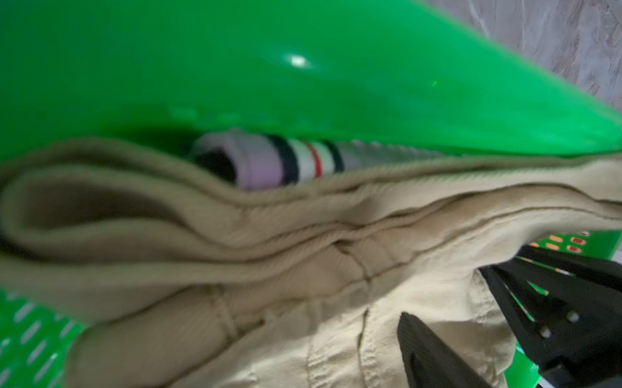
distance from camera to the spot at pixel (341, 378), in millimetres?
133
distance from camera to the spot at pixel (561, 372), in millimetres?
133
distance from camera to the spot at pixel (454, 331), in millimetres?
166
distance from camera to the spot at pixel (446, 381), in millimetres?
62
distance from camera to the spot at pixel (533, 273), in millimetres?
153
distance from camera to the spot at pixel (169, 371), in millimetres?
64
